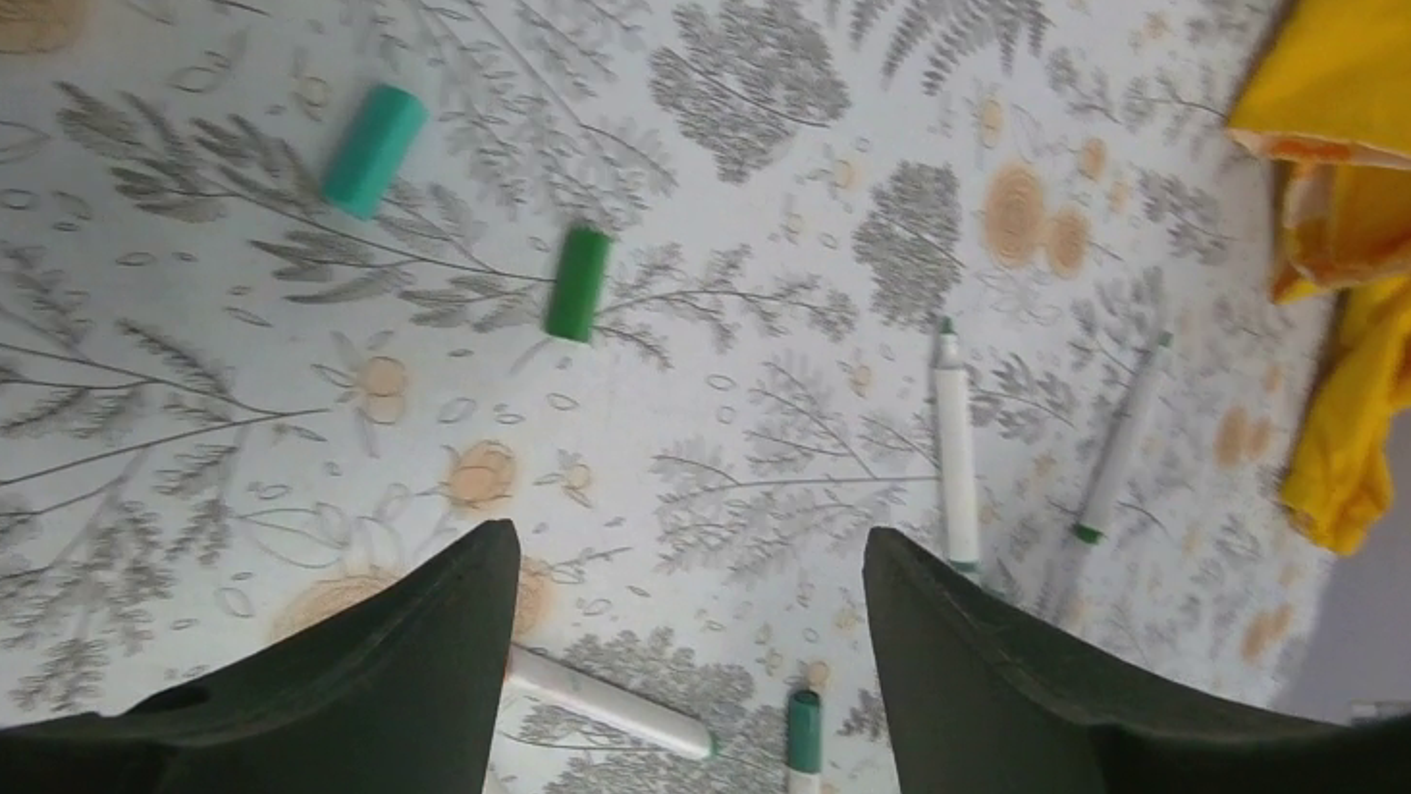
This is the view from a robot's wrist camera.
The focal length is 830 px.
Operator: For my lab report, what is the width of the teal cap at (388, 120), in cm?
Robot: Approximately 1.4 cm
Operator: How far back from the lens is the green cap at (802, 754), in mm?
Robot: Approximately 319 mm
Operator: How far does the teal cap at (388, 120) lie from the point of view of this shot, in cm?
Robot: Approximately 18.9 cm
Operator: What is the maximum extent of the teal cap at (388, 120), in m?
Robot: Approximately 0.031 m
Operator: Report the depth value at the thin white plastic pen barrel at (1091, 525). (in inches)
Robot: Approximately 16.1 in
